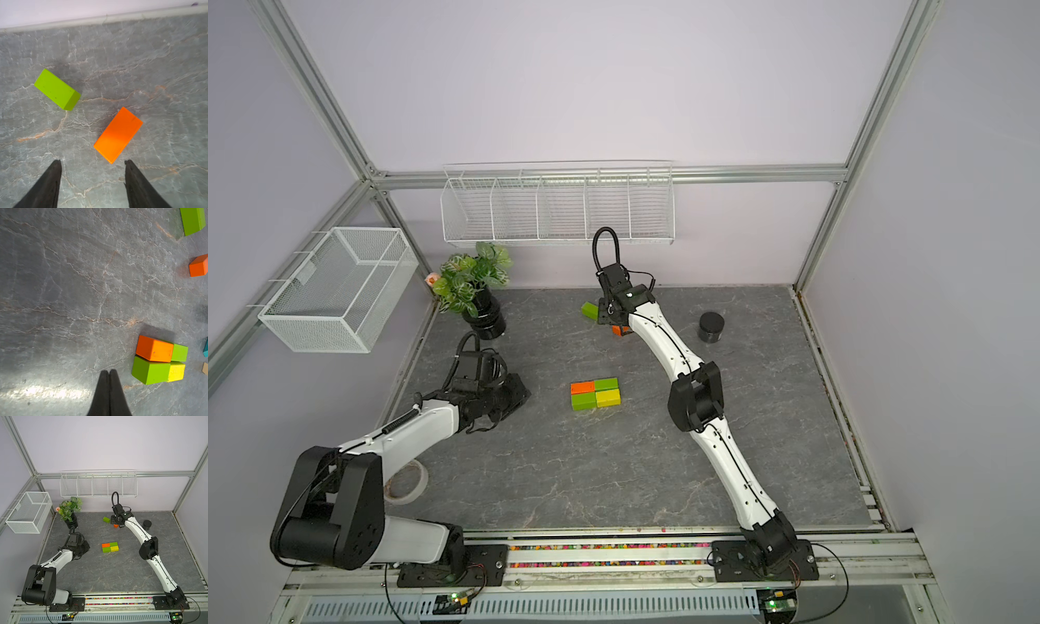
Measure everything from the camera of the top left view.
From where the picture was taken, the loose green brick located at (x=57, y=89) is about 0.159 metres away.
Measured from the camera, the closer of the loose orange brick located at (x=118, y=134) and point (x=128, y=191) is point (x=128, y=191).
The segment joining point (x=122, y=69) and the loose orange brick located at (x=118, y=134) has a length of 0.096 metres.
